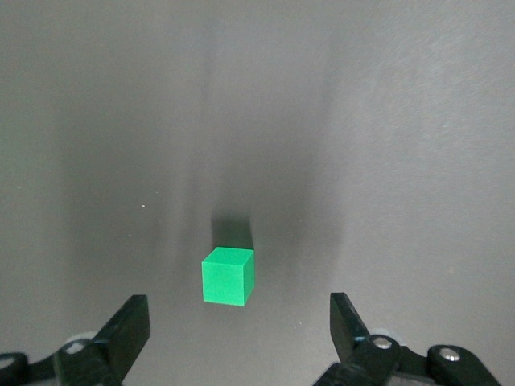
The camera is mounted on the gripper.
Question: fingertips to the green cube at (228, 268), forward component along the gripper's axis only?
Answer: Something like 8.1 cm.

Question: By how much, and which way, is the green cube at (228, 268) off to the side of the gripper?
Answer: My estimate is 1.5 cm to the left.

